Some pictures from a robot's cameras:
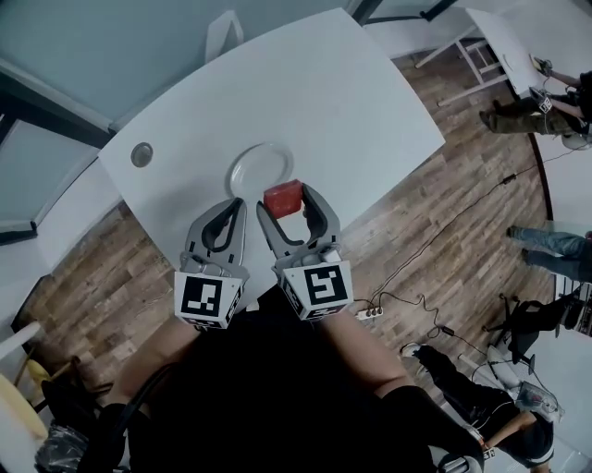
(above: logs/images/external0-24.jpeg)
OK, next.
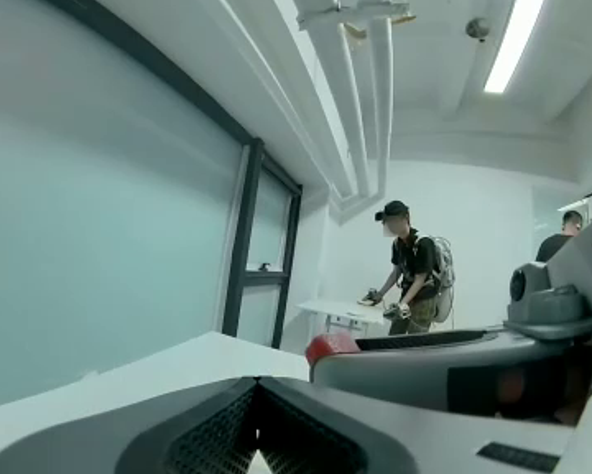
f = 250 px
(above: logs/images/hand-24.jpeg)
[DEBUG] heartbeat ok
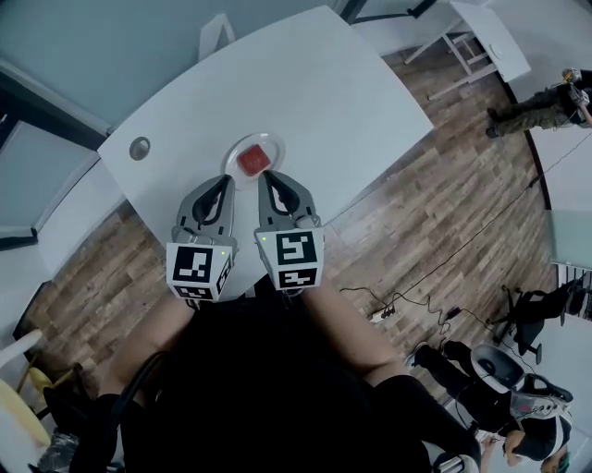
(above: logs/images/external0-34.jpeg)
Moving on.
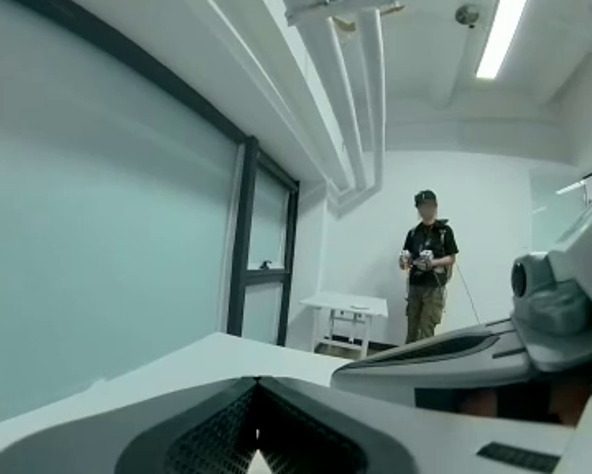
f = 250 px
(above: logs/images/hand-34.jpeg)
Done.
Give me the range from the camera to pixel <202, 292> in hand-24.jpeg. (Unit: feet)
4.2
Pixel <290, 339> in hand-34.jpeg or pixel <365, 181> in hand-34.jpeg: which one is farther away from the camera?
pixel <365, 181> in hand-34.jpeg
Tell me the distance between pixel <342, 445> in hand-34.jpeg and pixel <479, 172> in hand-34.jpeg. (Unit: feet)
12.5
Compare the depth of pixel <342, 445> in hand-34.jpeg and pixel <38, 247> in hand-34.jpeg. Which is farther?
pixel <38, 247> in hand-34.jpeg
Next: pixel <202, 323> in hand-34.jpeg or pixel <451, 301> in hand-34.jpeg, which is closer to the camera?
pixel <202, 323> in hand-34.jpeg
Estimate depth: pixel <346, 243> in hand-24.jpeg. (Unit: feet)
10.8
